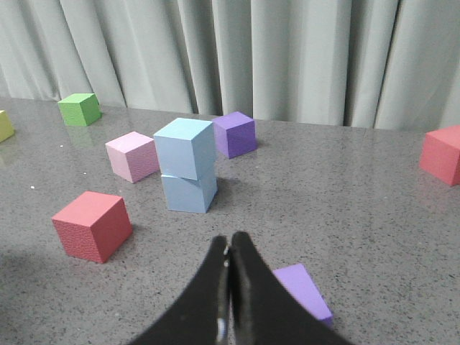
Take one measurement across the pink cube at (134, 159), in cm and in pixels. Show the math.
Actual size ≈ 8.3 cm
Opposite edges: (126, 134), (141, 178)
Size in the image = √((141 - 126)² + (178 - 134)²) = 46 px
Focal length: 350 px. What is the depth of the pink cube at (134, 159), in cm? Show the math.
Depth = focal length · actual size / size in the image = 350 · 8.3 / 46 = 63.2 cm
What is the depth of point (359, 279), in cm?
38.6
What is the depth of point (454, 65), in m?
0.638
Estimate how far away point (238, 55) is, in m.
0.774
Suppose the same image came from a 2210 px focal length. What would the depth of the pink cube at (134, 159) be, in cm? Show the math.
Depth = focal length · actual size / size in the image = 2210 · 8.3 / 46 = 398.8 cm
